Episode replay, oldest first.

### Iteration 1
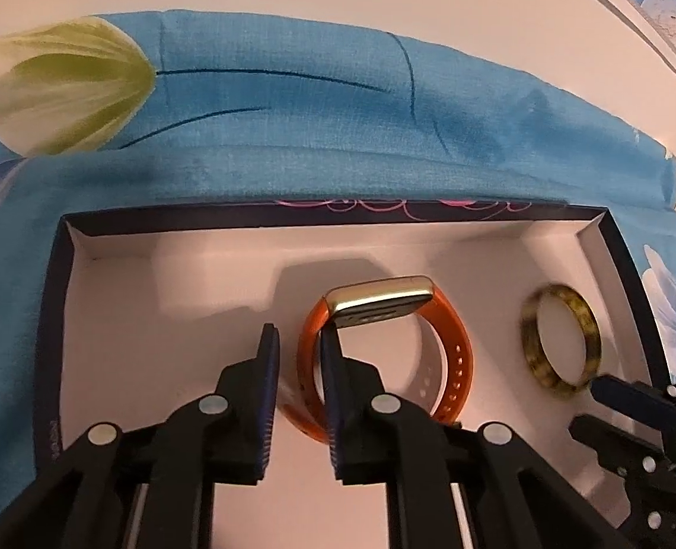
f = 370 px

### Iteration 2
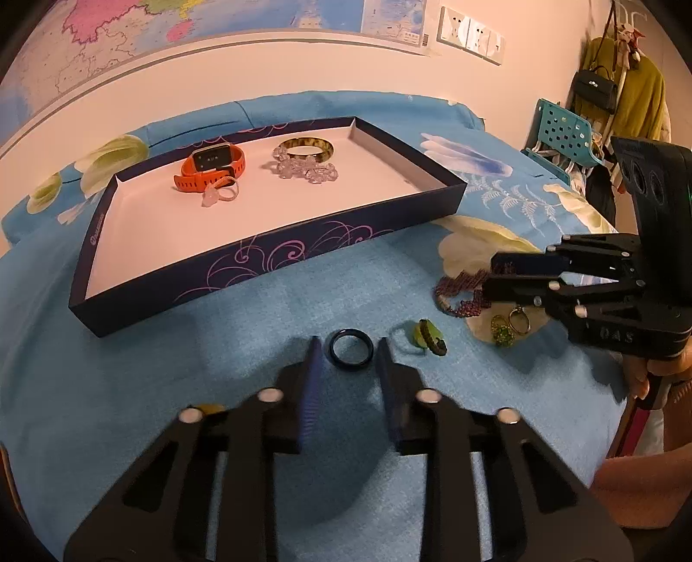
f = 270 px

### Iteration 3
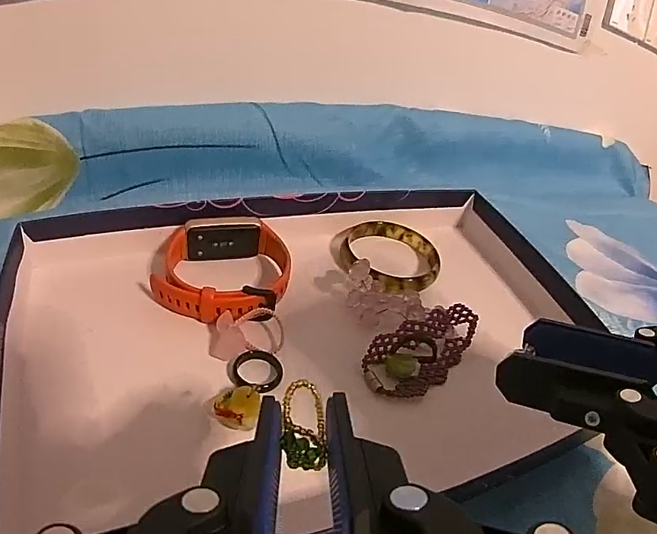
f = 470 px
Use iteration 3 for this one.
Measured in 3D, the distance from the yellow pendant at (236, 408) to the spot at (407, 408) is 0.08 m.
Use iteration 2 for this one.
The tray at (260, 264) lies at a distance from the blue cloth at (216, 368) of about 0.06 m.
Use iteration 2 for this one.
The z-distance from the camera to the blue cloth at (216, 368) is 0.11 m.
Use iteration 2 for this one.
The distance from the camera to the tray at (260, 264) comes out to 0.15 m.
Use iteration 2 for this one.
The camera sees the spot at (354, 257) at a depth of 0.17 m.
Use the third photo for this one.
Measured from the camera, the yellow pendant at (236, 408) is 0.18 m away.
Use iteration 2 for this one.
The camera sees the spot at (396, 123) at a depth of 0.38 m.
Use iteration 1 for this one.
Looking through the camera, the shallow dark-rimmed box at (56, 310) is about 0.09 m away.
